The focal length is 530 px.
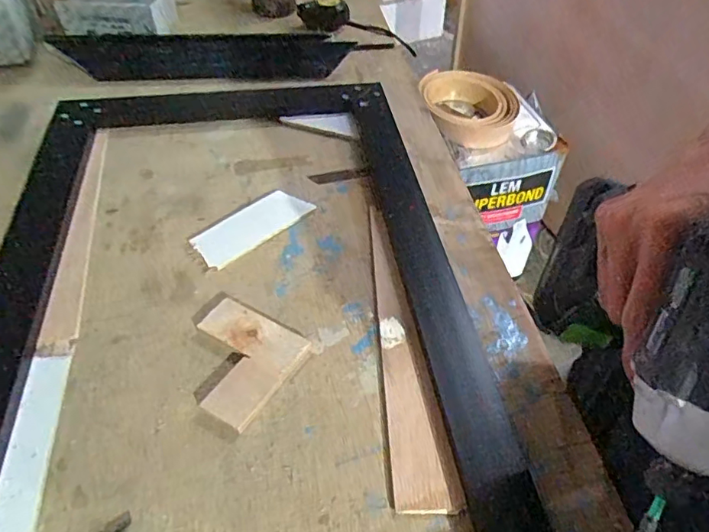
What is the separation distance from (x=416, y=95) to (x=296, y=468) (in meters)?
0.534

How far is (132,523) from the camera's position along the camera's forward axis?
1.177ft

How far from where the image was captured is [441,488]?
0.360 m

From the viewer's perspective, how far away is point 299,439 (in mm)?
395

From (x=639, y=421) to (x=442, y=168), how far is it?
1.419 ft

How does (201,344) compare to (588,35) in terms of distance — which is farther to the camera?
(588,35)

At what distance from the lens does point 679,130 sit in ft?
4.296

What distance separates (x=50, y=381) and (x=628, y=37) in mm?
1333

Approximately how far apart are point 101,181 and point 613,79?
131.0 cm

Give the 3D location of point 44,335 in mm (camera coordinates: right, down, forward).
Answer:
(-253, 57, 459)

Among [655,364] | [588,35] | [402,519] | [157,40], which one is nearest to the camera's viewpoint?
[655,364]

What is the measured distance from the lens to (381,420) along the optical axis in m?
0.402

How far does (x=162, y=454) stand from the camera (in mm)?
391

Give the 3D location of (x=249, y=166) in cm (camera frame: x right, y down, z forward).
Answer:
(-11.9, -11.4, 61.9)

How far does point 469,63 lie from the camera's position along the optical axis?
1786 millimetres

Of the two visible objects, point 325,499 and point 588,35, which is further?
point 588,35

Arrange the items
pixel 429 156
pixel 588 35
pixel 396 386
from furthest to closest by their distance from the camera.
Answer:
pixel 588 35 → pixel 429 156 → pixel 396 386

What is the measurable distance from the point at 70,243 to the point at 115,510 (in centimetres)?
28.0

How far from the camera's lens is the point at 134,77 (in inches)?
29.07

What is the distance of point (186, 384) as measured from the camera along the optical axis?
16.88 inches

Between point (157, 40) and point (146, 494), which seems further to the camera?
point (157, 40)

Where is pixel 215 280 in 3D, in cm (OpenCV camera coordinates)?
(-12.7, 1.4, 49.9)

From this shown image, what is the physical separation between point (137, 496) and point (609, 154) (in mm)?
1478
